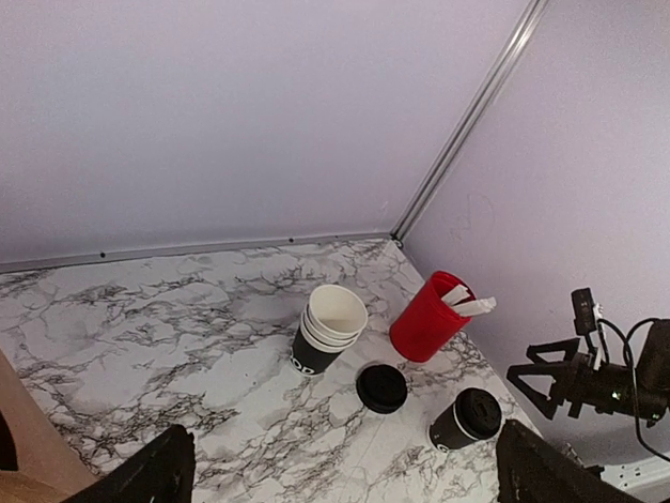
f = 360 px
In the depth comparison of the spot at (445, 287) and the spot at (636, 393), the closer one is the spot at (636, 393).
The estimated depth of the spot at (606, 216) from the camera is 0.581 m.
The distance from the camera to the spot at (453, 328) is 0.601 m.
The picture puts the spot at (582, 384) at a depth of 0.315 m.
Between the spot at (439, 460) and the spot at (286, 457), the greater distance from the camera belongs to the spot at (439, 460).
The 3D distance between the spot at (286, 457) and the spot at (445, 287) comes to 0.421 m.
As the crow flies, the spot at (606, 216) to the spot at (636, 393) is 0.430 m.
